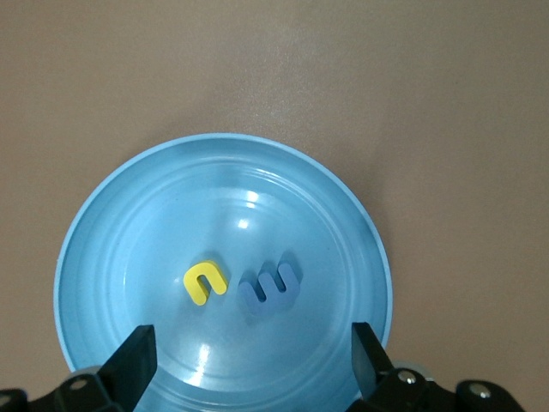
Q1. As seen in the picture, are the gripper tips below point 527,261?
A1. Yes.

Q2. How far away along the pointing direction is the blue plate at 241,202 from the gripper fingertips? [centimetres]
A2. 5.2 cm.

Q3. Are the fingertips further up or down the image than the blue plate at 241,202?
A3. Down.

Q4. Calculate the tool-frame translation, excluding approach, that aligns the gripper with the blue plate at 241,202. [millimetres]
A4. 11 mm left and 57 mm up.

